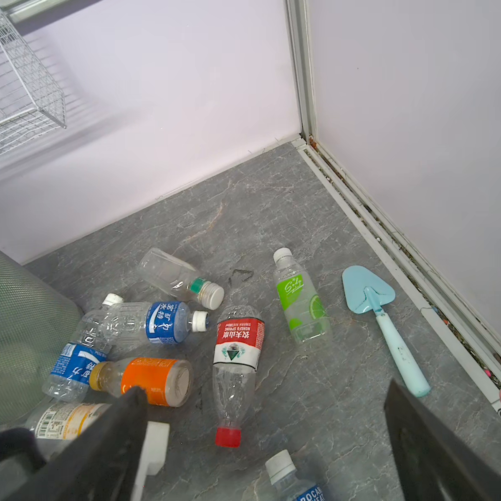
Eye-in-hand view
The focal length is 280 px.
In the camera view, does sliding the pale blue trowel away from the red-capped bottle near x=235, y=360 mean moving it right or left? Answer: Right.
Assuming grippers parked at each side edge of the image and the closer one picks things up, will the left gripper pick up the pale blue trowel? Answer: No.
